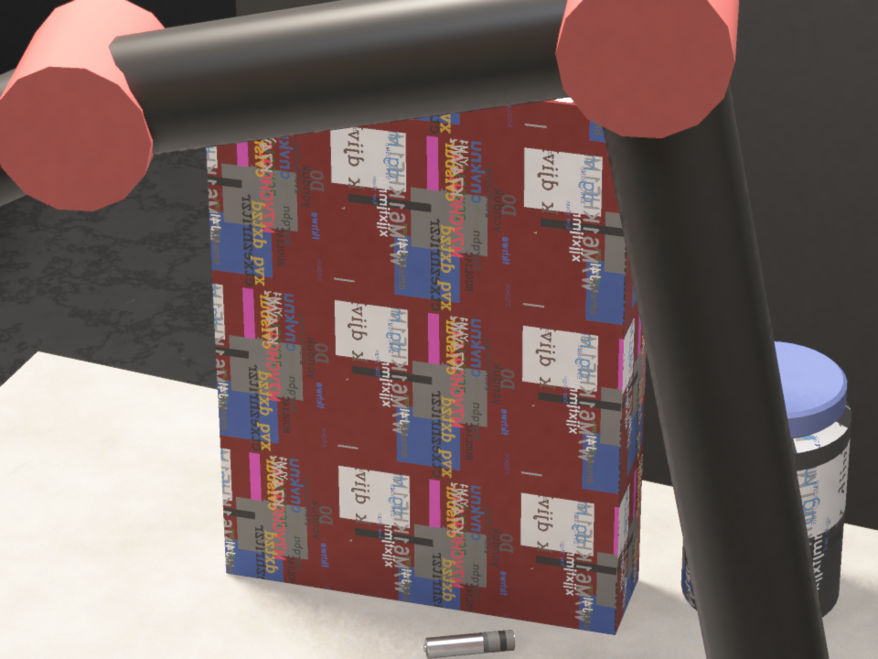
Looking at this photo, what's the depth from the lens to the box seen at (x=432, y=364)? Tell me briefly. The box seen at (x=432, y=364) sits about 1.52 metres away.
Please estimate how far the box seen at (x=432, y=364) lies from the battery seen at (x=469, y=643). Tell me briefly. Around 0.14 metres, point to point.
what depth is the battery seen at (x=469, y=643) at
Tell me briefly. The camera is 1.55 metres from the battery seen at (x=469, y=643).
